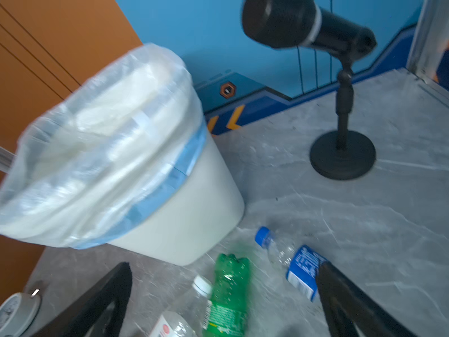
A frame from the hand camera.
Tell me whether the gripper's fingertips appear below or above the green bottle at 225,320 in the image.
In the image, the gripper's fingertips are above the green bottle at 225,320.

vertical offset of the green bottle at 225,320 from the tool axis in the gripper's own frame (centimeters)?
Go 20.8cm down.

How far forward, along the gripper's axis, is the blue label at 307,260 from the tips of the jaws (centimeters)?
11.3cm along the approach axis.

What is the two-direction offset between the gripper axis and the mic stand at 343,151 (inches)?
Go 9.4in to the right and 2.3in down.

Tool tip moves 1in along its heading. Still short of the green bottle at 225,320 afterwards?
Yes.

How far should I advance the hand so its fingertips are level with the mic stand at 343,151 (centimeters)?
Estimated 27.6cm.

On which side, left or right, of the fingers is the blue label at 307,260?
Right!

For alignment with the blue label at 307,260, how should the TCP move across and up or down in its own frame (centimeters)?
Shift 11.8cm to the right and 14.2cm down.

